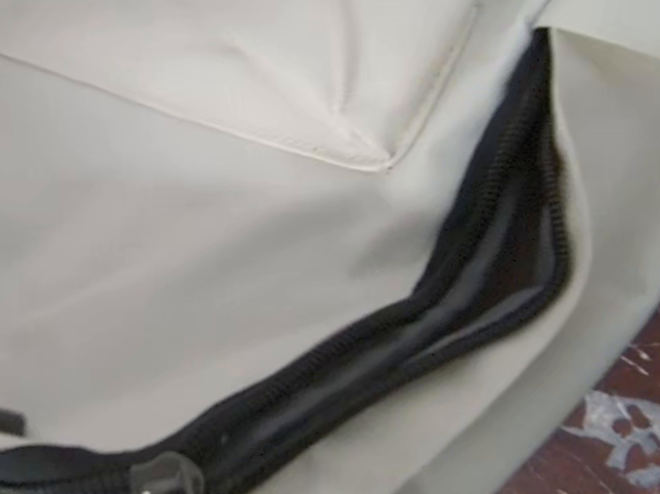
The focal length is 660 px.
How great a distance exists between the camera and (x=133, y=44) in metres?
0.218

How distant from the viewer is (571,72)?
18.4 centimetres

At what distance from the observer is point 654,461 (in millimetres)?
227

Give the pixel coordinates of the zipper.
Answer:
(474, 298)

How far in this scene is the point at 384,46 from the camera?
0.195m

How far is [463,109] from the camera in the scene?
194 mm

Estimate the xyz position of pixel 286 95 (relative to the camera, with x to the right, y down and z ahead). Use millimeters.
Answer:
(-14, -44, 200)

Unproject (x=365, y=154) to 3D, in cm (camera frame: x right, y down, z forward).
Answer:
(0.9, -2.6, 19.9)

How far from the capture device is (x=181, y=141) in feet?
0.668

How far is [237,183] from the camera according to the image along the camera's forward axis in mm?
197

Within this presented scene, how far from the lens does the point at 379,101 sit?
195 mm

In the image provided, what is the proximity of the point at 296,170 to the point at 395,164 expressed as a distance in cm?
2.9

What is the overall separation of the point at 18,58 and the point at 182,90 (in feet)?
0.252
